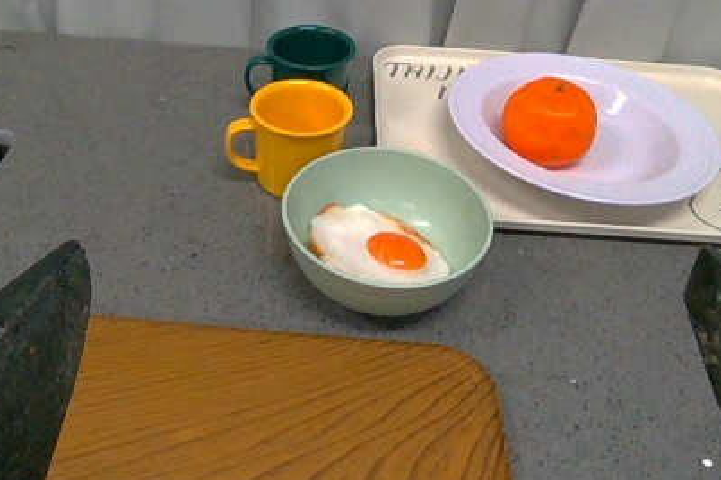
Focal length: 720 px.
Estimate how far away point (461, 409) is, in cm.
38.4
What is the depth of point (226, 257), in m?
0.49
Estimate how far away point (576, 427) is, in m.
0.39
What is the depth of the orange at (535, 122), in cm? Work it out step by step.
True size ≈ 7.2 cm
Edges: (503, 122), (596, 122)
Size in the image = 596 - 503 = 93 px
Distance from the camera = focal length × true size / size in the image = 720 × 7.2 / 93 = 55.7 cm
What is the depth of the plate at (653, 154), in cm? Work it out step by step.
True size ≈ 22.4 cm
Edges: (453, 85), (717, 173)
Size in the image = √((717 - 453)² + (173 - 85)²) = 278 px
Distance from the camera = focal length × true size / size in the image = 720 × 22.4 / 278 = 58.0 cm
